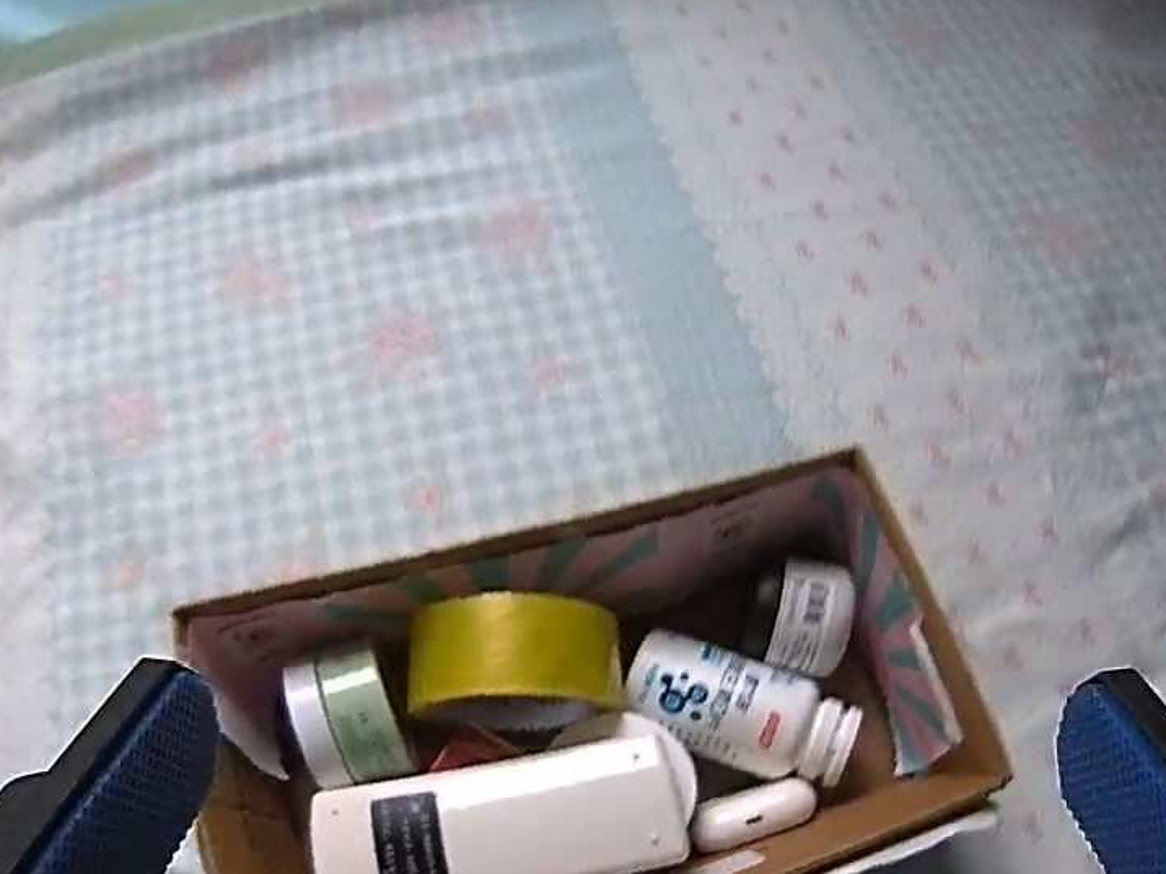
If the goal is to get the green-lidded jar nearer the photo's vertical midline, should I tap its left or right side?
left

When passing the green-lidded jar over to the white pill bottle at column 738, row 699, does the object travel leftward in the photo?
no

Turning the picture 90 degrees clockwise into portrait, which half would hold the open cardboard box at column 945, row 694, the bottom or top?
bottom

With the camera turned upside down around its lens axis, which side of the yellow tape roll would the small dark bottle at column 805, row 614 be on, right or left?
left

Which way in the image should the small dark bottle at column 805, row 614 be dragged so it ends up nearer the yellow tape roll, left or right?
left

